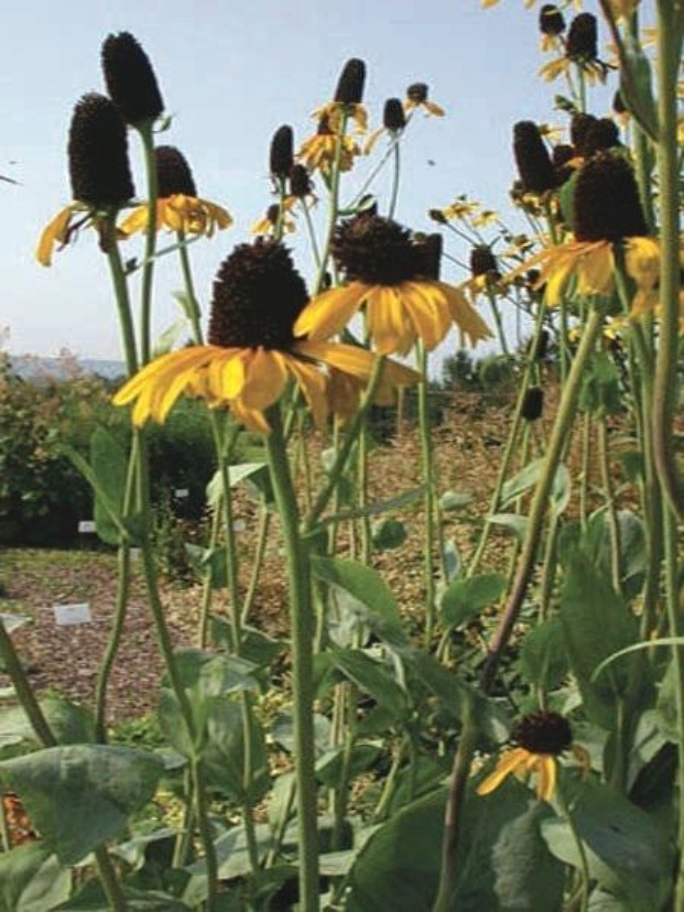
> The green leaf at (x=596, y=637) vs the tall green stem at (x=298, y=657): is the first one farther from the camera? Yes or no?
yes
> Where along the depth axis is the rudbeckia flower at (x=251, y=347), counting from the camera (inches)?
27.3 in
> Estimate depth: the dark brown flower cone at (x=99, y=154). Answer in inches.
32.2 in
